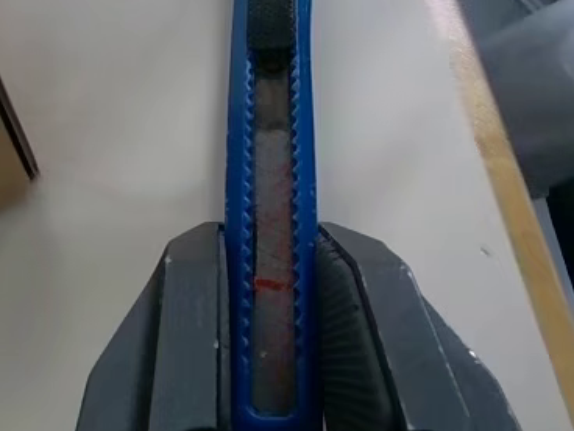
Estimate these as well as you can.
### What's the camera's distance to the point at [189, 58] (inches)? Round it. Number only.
5

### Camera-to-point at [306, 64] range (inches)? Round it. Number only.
4

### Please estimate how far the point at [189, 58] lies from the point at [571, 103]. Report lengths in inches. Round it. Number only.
10

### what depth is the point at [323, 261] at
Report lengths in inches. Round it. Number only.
3

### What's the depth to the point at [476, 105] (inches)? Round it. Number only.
5

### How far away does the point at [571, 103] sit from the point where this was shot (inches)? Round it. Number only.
13

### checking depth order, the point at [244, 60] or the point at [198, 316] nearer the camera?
point at [198, 316]

